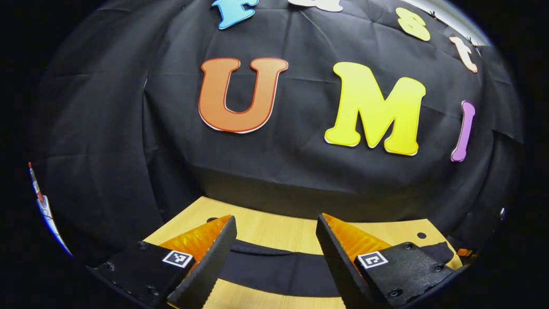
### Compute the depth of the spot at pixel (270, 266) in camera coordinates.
Around 36.2 cm

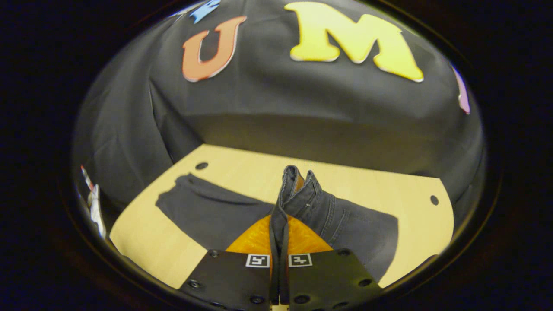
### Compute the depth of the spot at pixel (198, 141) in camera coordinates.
Around 58.6 cm

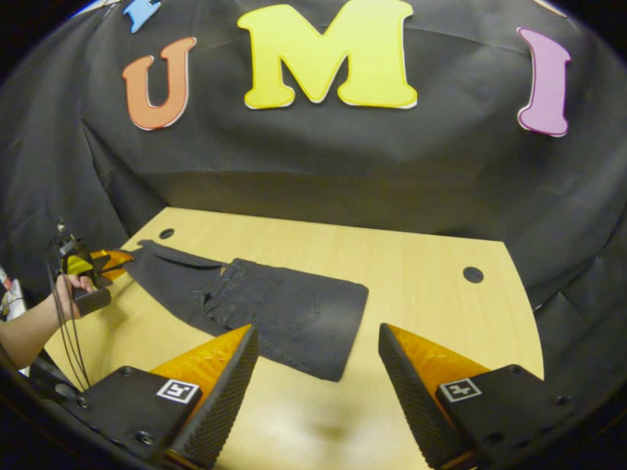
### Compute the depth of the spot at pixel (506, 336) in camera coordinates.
Around 32.2 cm

